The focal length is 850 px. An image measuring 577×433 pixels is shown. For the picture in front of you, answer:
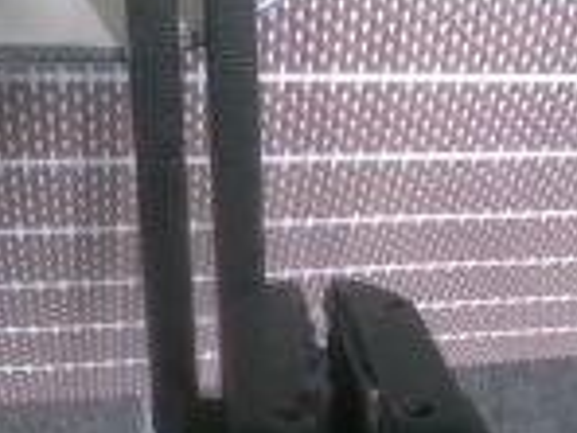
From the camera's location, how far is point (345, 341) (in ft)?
0.307

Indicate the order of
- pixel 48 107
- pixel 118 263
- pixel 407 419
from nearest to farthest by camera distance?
pixel 407 419
pixel 48 107
pixel 118 263

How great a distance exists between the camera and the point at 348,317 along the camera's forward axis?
9.7 centimetres

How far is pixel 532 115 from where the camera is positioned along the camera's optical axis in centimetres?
13.4

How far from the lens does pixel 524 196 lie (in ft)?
0.473

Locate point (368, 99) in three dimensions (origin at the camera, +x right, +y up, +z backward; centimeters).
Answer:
(1.1, 1.7, -12.7)

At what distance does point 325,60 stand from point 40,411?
2.608 ft

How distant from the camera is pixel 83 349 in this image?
15.3 cm

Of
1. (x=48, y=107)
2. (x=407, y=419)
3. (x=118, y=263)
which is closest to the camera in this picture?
(x=407, y=419)

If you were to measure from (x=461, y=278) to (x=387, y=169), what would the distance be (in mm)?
34

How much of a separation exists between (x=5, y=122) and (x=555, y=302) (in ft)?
0.360

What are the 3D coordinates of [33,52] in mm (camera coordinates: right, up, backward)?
(-29, 18, -97)

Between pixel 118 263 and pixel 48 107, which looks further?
pixel 118 263

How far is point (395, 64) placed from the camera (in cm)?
12.5

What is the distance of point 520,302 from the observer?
0.548ft

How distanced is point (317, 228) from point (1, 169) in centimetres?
5.0

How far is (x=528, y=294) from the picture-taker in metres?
0.165

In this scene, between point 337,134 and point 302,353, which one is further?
point 337,134

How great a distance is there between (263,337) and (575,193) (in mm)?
77

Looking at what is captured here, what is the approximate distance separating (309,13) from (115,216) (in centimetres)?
4.2

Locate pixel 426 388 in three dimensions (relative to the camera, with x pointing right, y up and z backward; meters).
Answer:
(0.013, -0.017, -0.081)

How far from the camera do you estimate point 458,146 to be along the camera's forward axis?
13.4 cm

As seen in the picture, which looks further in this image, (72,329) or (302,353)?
(72,329)
